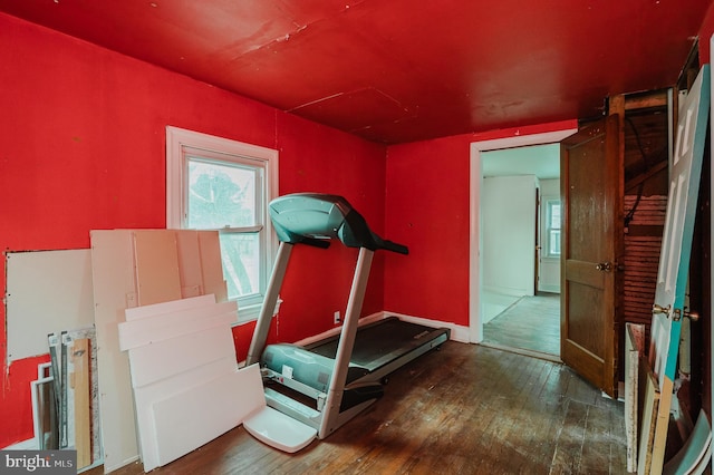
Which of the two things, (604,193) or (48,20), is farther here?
(604,193)

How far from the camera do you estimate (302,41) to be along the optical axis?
6.15 ft

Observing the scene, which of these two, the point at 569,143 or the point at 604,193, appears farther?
the point at 569,143

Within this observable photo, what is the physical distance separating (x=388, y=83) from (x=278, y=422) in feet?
8.00

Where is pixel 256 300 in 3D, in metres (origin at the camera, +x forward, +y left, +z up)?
(2.88, 0.88, -0.55)

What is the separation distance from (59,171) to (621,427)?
3.72 metres

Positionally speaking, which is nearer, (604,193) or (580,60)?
(580,60)

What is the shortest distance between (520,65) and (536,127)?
1.39m

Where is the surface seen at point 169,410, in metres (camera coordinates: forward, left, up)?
(1.83, 1.04, -0.96)

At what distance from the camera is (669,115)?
2.48 m

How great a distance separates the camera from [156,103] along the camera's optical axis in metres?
2.19

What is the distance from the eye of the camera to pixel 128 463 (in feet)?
5.92

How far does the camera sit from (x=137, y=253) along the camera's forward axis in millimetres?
2004

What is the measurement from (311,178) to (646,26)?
259cm

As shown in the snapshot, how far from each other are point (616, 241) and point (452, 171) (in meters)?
1.83

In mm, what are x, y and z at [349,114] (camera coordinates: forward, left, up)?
(3096, 68, 1153)

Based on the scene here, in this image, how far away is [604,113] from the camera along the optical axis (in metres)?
2.86

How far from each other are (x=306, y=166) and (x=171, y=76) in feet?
4.36

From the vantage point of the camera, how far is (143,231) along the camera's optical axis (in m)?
2.06

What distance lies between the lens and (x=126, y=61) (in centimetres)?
205

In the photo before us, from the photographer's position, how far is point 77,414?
5.72 ft

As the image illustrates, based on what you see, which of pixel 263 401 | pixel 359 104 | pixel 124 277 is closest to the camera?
pixel 124 277

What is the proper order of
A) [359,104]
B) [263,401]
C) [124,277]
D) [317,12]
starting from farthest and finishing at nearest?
[359,104] > [263,401] > [124,277] > [317,12]
